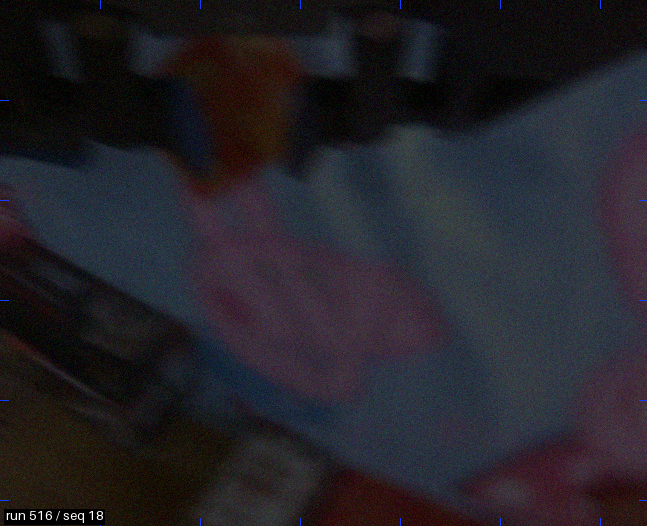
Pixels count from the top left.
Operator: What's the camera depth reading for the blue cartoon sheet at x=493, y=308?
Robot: 214 mm
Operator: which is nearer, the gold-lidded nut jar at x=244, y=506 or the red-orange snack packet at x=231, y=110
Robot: The red-orange snack packet
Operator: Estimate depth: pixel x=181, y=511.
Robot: 450 mm
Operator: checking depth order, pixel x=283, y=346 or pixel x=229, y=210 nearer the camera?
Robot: Pixel x=229, y=210
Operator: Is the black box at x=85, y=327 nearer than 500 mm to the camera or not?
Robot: Yes
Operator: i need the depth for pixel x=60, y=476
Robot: 448 mm
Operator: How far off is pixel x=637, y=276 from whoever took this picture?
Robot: 171 mm
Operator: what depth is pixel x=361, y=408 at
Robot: 313 mm
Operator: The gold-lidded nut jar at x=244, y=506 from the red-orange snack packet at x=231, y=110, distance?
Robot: 292 mm
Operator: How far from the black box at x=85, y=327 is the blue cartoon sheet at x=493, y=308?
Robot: 282 mm
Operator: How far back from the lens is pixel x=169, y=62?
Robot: 203 mm
